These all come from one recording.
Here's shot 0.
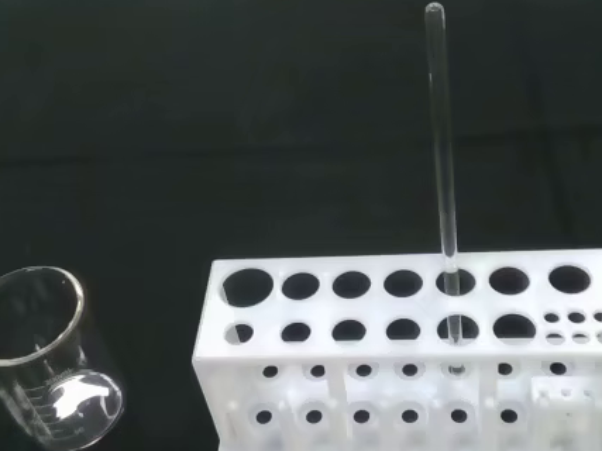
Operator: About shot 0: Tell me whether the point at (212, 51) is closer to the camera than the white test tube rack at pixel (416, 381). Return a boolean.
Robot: False
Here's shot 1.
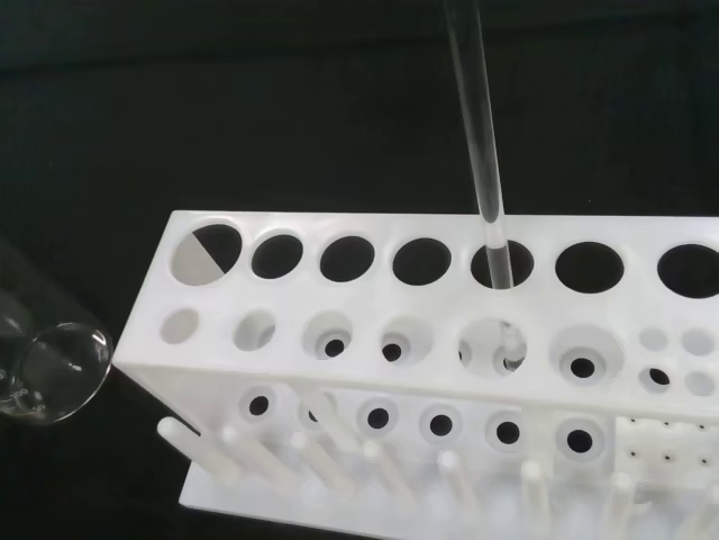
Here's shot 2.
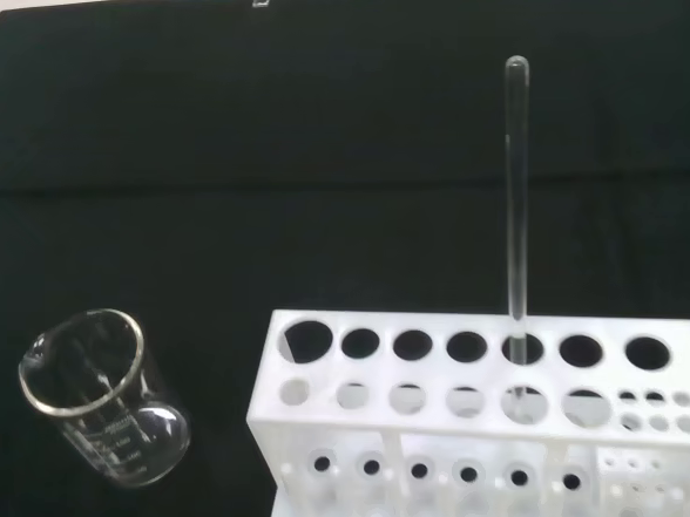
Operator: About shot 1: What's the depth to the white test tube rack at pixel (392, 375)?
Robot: 0.223 meters
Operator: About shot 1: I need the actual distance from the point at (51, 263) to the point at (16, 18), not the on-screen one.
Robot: 0.281 meters
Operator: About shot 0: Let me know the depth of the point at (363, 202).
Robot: 0.646 meters
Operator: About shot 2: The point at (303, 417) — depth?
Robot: 0.361 meters
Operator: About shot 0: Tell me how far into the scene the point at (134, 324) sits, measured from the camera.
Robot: 0.591 meters
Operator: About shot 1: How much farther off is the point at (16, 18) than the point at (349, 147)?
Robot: 0.167 meters
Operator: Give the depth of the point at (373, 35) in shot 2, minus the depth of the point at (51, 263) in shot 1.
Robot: 0.346 meters
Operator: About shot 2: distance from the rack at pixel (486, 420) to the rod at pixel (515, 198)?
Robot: 0.110 meters
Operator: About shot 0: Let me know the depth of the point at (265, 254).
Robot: 0.621 meters
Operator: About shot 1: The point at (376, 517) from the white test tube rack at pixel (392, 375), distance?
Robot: 0.090 meters
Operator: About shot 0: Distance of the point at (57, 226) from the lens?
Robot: 0.671 meters
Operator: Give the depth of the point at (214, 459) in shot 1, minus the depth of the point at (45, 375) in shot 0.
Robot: -0.191 meters
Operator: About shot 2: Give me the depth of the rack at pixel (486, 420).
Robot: 0.345 meters
